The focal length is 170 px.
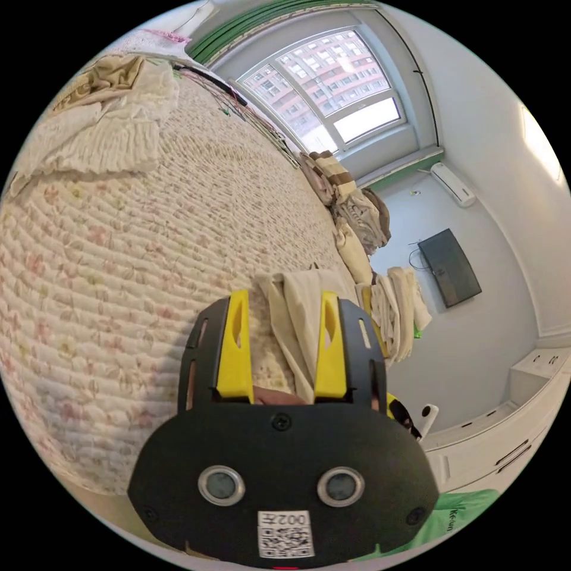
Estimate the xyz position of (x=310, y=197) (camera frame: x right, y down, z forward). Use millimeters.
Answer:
(100, -418, 680)

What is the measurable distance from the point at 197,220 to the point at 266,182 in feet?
0.888

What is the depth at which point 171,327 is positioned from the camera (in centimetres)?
10.1

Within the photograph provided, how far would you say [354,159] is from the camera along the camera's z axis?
2.032 m

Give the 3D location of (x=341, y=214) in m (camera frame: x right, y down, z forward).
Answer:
(0.308, -0.445, 0.885)

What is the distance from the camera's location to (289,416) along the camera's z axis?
0.156ft

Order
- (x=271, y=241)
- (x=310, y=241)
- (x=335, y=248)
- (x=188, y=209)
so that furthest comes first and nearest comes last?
(x=335, y=248) → (x=310, y=241) → (x=271, y=241) → (x=188, y=209)

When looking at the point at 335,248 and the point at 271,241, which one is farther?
the point at 335,248

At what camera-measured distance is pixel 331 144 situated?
1.942 metres

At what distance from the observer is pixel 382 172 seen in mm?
2070

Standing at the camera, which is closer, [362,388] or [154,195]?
[362,388]

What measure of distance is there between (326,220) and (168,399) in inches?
32.39

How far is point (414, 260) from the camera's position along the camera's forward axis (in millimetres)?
1904

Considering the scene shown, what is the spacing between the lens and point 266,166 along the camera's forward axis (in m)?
0.403

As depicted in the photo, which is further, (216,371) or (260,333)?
(260,333)

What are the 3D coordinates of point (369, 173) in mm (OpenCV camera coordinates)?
(1369, -1990, 2229)

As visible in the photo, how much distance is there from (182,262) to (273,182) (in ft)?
1.242

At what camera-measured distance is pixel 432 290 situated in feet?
5.559

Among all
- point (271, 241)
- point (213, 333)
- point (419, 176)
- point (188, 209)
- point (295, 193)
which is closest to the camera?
point (213, 333)

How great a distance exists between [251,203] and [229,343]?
10.00 inches

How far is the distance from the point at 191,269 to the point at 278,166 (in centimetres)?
55.4

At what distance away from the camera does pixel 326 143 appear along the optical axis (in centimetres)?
192.4

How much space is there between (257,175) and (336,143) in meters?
2.666
